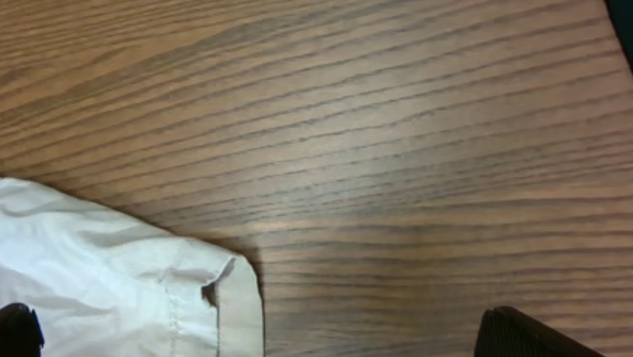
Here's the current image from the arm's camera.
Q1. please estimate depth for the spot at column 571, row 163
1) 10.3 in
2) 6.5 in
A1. 1

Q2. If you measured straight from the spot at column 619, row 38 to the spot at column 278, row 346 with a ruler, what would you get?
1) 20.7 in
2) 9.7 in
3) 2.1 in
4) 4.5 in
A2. 2

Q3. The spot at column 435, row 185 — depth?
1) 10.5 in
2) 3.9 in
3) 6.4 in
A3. 1

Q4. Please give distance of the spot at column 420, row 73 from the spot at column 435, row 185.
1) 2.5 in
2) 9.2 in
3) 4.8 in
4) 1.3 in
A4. 1

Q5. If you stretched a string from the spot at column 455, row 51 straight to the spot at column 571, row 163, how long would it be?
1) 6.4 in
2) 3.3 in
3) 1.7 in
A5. 2

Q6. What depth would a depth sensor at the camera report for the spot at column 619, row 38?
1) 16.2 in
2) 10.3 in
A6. 2

